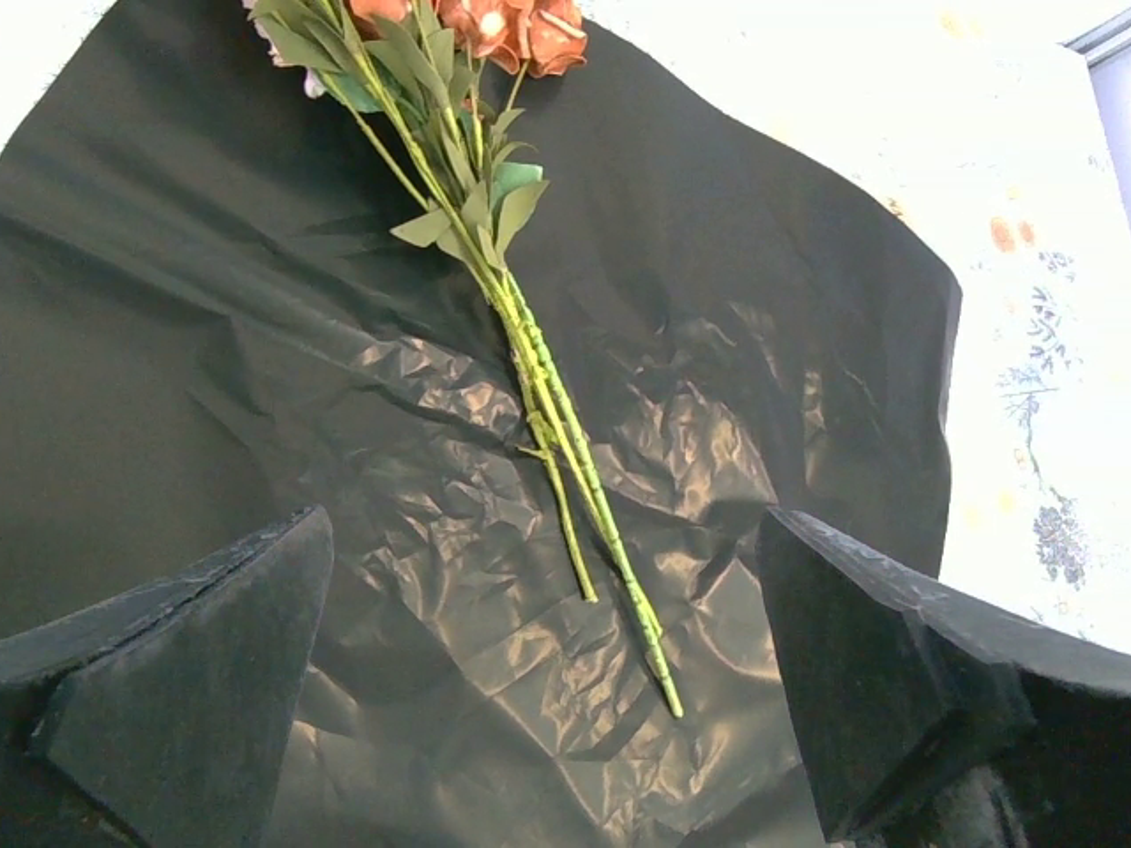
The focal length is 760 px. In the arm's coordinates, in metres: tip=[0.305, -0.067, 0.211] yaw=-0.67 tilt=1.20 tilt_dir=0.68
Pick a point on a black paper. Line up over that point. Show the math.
Black paper: at (165, 357)
Spot straight below the gripper: (324, 589)
Error right in the image ≈ -0.071 m
Error up in the image ≈ 0.088 m
Image right, in the arm's axes = (cos(yaw), sin(yaw)) = (cos(-0.67), sin(-0.67)) = (0.784, -0.621)
Image up, in the arm's axes = (-sin(yaw), cos(yaw)) = (0.621, 0.784)
Move = error right × image right + error up × image up = -0.071 × (0.784, -0.621) + 0.088 × (0.621, 0.784) = (-0.001, 0.113) m
New position = tip + move = (0.305, -0.067) + (-0.001, 0.113) = (0.304, 0.046) m
Distance to move = √((-0.001)² + 0.113²) = 0.113 m
Lined up before the move (within 0.02 m)? 0.113 ≥ 0.02, so no
